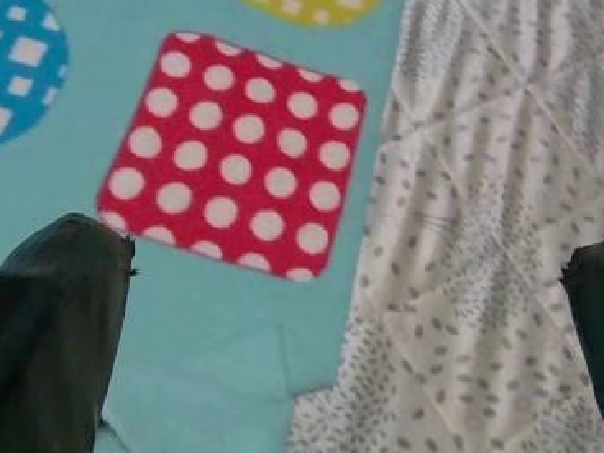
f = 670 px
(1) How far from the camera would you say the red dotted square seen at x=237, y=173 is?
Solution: I'd estimate 15.5 in.
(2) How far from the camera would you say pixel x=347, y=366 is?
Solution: I'd estimate 14.4 in.
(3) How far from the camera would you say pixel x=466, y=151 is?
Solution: I'd estimate 17.4 in.
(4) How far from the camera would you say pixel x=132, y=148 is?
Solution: I'd estimate 15.1 in.
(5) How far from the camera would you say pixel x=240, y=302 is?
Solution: I'd estimate 14.4 in.
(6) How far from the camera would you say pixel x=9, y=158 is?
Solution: I'd estimate 14.3 in.
